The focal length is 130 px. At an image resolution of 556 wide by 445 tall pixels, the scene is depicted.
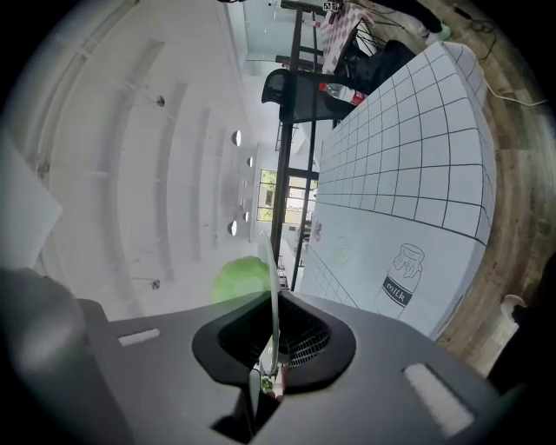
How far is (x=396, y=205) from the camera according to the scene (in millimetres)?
259

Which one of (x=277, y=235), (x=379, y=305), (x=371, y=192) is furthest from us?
(x=277, y=235)

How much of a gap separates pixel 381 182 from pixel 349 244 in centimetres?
24.0

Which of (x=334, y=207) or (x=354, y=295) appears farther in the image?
(x=334, y=207)

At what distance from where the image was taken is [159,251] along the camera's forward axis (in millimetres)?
2502

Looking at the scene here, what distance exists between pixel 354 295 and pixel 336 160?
60.1 centimetres

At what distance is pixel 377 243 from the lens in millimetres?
316

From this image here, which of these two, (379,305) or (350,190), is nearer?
(379,305)

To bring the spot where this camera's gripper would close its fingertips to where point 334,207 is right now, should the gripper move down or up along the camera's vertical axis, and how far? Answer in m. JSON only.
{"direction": "up", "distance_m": 0.141}

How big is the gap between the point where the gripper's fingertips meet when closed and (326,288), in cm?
58.9

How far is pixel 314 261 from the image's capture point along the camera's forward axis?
775 mm

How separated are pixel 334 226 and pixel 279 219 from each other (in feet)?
1.452

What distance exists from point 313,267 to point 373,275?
1.584 ft

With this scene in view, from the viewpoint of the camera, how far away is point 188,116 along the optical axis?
8.564 feet

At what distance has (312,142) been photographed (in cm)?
89.5

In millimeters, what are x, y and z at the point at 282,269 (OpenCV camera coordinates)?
(195, 1905, 5473)

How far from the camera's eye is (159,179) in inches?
93.39

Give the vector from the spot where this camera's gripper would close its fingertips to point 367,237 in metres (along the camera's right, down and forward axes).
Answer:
(0.283, -0.016, 0.252)

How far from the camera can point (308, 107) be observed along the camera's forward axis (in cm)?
61.9

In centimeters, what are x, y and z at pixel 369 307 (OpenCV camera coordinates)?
(26.3, 23.5, 29.7)

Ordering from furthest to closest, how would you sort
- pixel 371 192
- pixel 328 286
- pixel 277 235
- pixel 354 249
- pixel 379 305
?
pixel 277 235
pixel 328 286
pixel 354 249
pixel 371 192
pixel 379 305

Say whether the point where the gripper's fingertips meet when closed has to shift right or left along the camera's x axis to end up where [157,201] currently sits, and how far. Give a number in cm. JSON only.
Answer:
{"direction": "left", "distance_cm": 279.6}

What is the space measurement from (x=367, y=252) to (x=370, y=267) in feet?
0.153

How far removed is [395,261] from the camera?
0.247 meters

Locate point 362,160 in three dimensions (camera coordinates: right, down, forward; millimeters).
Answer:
(300, -232, 392)

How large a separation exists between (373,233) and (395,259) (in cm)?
10.6

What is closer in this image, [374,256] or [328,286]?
[374,256]
